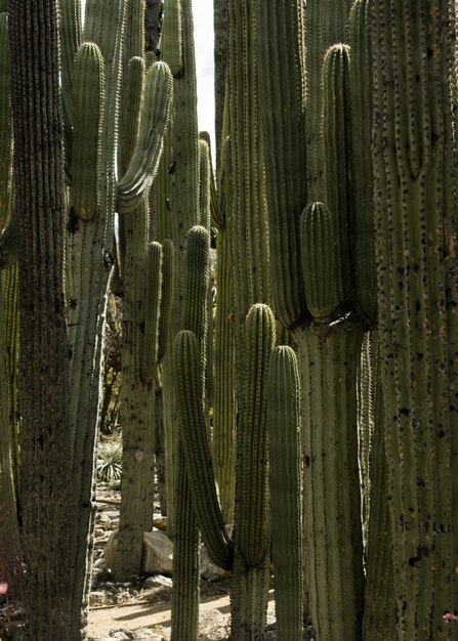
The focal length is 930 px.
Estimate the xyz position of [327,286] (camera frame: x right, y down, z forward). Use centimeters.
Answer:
(41, -14, 391)

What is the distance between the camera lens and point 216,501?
4.92 meters

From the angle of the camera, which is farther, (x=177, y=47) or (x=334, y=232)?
(x=177, y=47)

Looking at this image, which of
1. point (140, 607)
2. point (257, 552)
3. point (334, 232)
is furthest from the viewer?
point (140, 607)

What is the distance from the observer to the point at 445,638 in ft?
9.48

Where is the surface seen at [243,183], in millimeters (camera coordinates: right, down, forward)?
(77, -733, 5000)

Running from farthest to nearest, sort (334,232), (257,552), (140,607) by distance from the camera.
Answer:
(140,607) > (257,552) > (334,232)

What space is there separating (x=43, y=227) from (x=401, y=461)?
2156 mm

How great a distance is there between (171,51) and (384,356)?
587 cm

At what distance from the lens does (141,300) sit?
800 centimetres

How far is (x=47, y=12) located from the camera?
438 cm

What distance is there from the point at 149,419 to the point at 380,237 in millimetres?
5675

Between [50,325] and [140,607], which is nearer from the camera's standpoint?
[50,325]

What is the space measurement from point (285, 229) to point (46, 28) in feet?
4.86

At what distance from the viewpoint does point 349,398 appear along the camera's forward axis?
158 inches

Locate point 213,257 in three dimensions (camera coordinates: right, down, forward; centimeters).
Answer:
(-22, -89, 1315)

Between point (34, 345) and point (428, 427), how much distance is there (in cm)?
209

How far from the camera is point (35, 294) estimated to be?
4.30 meters

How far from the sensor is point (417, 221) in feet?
9.50

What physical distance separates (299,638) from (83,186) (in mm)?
2619

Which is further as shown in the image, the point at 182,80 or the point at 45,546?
the point at 182,80

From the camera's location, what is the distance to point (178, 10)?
808 cm

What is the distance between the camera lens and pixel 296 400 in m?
4.32
